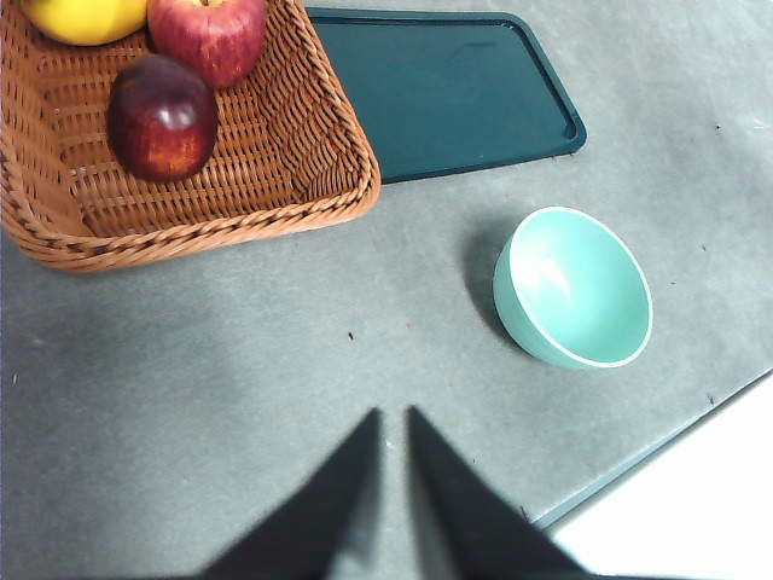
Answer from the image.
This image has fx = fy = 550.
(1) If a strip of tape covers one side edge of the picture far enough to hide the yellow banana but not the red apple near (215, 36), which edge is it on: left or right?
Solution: left
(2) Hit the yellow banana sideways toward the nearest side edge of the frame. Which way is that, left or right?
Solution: left
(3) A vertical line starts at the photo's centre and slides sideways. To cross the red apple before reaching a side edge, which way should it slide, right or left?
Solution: left
